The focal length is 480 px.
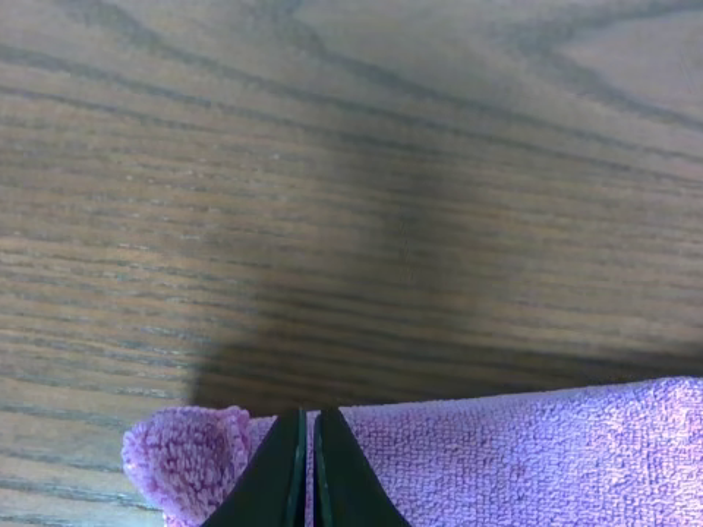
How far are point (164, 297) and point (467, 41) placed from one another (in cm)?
16.1

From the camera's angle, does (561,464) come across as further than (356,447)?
Yes

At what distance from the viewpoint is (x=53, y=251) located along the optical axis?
0.507 ft

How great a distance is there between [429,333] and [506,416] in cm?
3.5

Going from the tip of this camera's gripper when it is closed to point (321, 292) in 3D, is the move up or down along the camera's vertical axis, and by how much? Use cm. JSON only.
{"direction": "up", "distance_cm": 2.4}

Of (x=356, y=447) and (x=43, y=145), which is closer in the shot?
(x=356, y=447)

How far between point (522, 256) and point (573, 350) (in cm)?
3.7

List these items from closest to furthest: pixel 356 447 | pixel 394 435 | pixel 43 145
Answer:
pixel 356 447
pixel 394 435
pixel 43 145

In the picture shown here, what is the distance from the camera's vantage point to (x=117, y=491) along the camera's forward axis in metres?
0.138

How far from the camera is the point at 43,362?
0.145 m

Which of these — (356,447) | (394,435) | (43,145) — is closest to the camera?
(356,447)

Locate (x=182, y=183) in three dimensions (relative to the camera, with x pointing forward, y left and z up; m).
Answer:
(0.168, 0.062, 0.029)

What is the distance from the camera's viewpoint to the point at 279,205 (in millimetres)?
172

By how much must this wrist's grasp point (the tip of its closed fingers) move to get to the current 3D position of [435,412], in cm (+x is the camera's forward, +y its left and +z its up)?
(5.3, -3.5, -1.2)

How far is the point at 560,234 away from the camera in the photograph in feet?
0.610

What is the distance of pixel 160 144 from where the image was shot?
0.171m

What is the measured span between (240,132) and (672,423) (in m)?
0.173

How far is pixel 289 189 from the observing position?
17.4 cm

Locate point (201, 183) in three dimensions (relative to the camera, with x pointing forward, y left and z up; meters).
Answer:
(0.170, 0.055, 0.029)

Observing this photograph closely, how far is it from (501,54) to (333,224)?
0.107 meters

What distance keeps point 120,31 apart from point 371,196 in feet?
0.396

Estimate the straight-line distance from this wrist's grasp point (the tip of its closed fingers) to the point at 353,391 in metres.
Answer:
0.065

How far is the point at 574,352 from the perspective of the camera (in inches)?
6.85

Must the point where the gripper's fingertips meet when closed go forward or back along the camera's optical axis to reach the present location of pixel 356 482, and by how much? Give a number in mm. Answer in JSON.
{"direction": "back", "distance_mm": 31}

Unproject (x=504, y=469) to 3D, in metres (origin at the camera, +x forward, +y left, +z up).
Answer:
(0.145, -0.045, -0.061)

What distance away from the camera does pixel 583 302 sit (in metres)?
0.180

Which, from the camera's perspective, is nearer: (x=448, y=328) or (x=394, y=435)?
(x=394, y=435)
